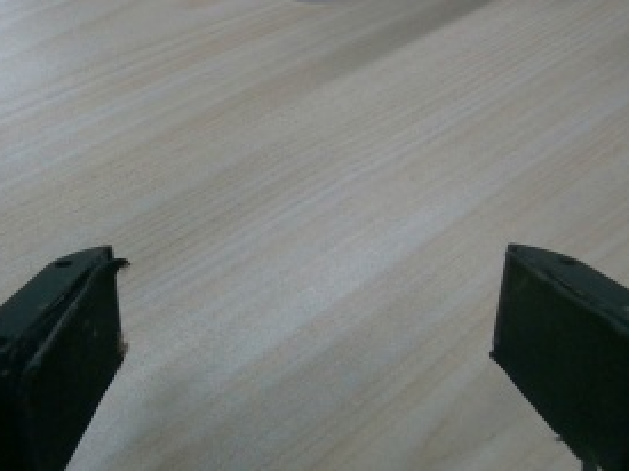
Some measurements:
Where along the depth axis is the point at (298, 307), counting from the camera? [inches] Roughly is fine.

Looks like 5 in.

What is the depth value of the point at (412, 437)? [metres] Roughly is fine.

It's about 0.12 m away.

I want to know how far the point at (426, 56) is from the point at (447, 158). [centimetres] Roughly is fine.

~5 cm

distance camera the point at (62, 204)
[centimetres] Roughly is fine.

The point at (62, 204) sits about 14 cm away.

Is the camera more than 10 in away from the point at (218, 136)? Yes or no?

no

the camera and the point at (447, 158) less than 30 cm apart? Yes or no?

yes

